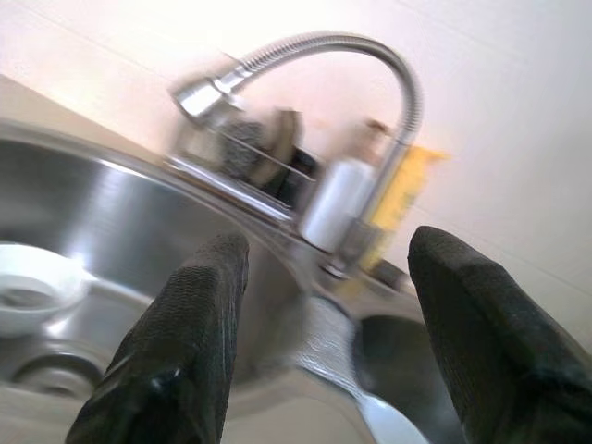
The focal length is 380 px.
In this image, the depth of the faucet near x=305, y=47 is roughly 34.6 cm.
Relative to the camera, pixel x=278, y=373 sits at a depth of 24.0 cm.
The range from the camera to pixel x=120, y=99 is 58.1 cm.
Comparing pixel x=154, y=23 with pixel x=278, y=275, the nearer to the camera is pixel x=278, y=275.
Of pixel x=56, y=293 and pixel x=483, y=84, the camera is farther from pixel x=483, y=84.
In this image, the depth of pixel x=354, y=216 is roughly 46.5 cm.
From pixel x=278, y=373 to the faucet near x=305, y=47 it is 27.7 cm.
